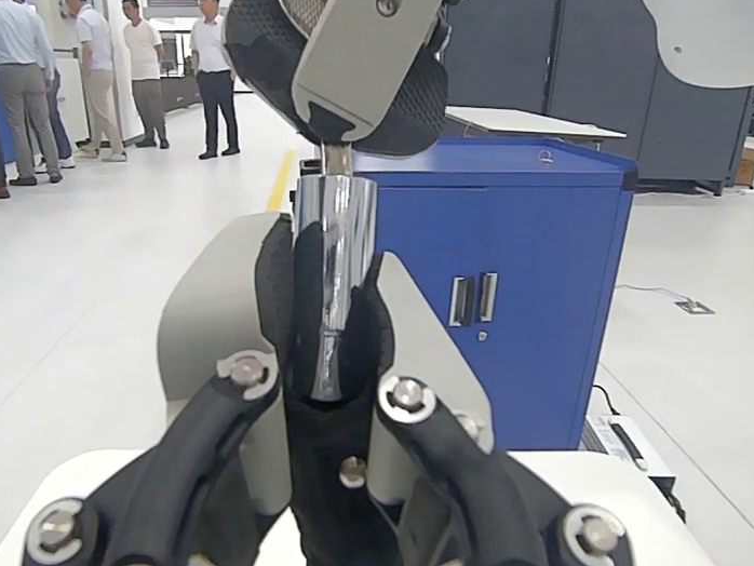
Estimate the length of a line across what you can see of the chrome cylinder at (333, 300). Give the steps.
Real size ≈ 5.5 cm
Edges: (331, 401), (337, 157)
Apparent size = √((337 − 331)² + (401 − 157)²) = 244 px
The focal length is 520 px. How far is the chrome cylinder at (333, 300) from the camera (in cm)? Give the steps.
Distance = focal length × real size ÷ apparent size = 520 × 5.5 ÷ 244 = 11.7 cm
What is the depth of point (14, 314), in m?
2.164
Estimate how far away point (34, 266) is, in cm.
266.8
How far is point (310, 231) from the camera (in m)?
0.114
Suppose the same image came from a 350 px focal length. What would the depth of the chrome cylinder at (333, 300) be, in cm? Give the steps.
Distance = focal length × real size ÷ apparent size = 350 × 5.5 ÷ 244 = 7.9 cm
